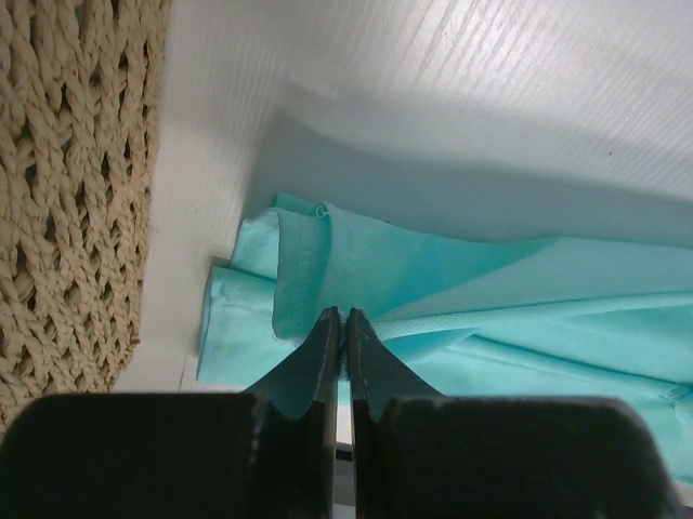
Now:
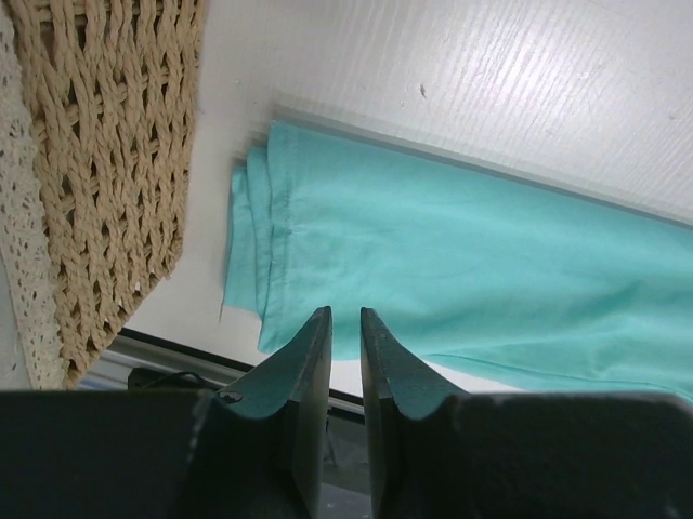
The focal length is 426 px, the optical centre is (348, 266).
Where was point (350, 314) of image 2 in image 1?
hidden
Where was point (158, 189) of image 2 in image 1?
[113, 319]
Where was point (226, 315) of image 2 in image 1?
[187, 383]
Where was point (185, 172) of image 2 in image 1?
[139, 282]
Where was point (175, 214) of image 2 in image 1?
[131, 320]
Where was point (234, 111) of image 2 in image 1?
[190, 232]
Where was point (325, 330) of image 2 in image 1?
on the gripper
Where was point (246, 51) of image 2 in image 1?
[201, 184]
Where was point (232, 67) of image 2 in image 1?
[186, 196]
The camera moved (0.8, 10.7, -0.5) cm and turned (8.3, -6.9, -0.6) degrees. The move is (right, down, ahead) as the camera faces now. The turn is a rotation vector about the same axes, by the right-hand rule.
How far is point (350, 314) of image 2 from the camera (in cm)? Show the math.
Same point in image 1: hidden, so can't triangulate
Depth: about 31.8 cm
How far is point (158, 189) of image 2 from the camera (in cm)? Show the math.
Same point in image 1: (113, 319)
Lens distortion: small
With the camera's turn undone = (113, 319) rotated by (-8.3, 6.9, 0.6) degrees = (170, 376)
Disparity in y = 376 - 189 = 187 px
Pixels from centre = 376 - 266 = 110 px
Depth = (focal length * move down - pixels from centre * move ahead) / disparity = (426 * 10.7 - 110 * (-0.5)) / 187 = (4558.2 - (-55)) / 187 = 4613.2 / 187 = 24.7 cm
